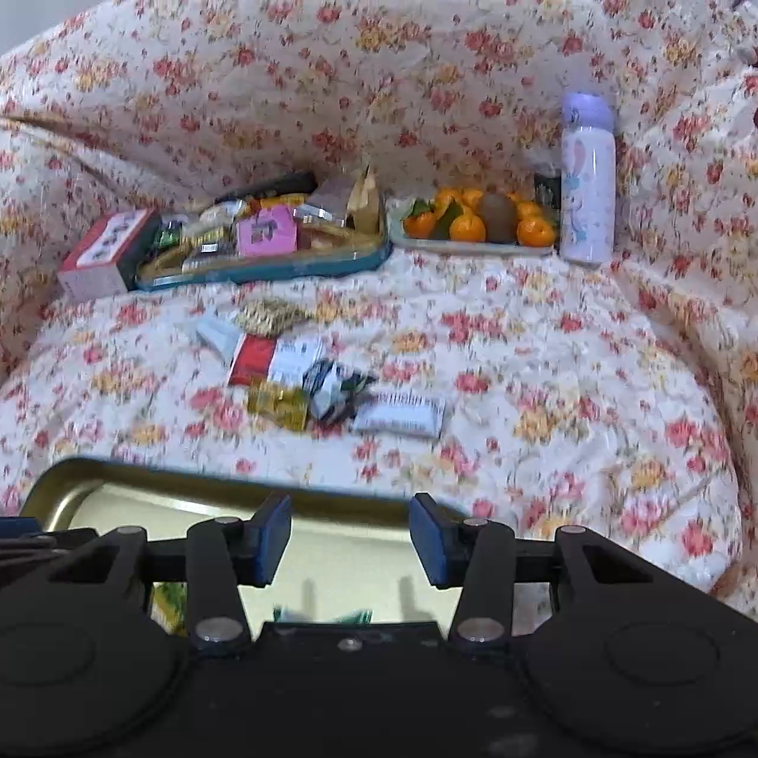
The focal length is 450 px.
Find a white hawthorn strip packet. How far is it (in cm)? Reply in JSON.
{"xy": [386, 411], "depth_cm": 30.0}
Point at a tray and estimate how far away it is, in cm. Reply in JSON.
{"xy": [349, 557], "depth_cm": 23.8}
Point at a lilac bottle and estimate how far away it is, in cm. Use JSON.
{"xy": [588, 163], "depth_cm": 37.6}
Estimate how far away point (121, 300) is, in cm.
47.1
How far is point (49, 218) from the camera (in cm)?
45.5
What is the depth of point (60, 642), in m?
0.04
